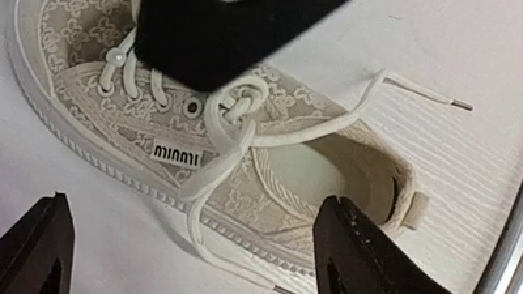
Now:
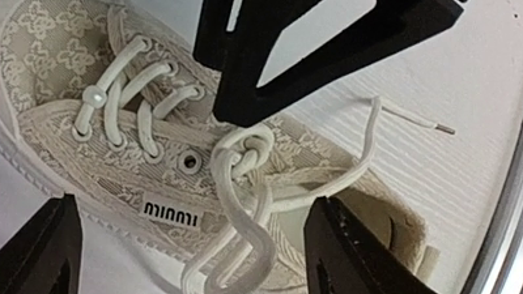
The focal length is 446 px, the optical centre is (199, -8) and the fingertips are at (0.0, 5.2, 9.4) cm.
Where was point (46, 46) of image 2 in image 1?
[80, 23]
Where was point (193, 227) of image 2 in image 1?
[194, 166]
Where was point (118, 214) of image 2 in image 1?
[133, 160]
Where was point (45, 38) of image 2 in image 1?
[79, 16]
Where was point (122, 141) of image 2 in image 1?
[138, 95]
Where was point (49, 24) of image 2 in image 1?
[82, 4]
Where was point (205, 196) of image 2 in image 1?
[205, 136]
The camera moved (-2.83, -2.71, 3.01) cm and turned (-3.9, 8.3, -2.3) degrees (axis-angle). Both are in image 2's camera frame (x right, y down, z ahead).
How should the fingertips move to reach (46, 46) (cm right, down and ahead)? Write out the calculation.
In image 1: (80, 23)
Lens distortion: small
Corrected for the turn = (80, 23) rotated by (3.9, -8.3, 2.3) degrees = (7, -13)
Parallax in y = -13 - 46 = -59 px
Pixels from centre = -13 - (-8) = -5 px
Depth = (focal length × move down - pixels from centre × move ahead) / parallax = (446 × (-2.71) - (-5) × 3.01) / (-59) = (-1208.66 - (-15.05)) / (-59) = -1193.61 / (-59) = 20.2 cm
Right of the camera ≈ -7.3 cm
Down from the camera ≈ 2.6 cm
Offset = (right, down, depth) - fingertips = (-7.3, 2.6, 20.2) - (0.0, 5.2, 9.4) = (-7.3, -2.6, 10.8) cm
Between the fingers? no
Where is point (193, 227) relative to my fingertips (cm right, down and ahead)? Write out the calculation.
In image 1: (194, 166)
Lens distortion: too large to triangulate
Depth ≈ 15.1 cm
Right of the camera ≈ -0.2 cm
Down from the camera ≈ 8.8 cm
Offset = (right, down, depth) - fingertips = (-0.2, 8.8, 15.1) - (0.0, 5.2, 9.4) = (-0.2, 3.6, 5.7) cm
Between the fingers? no
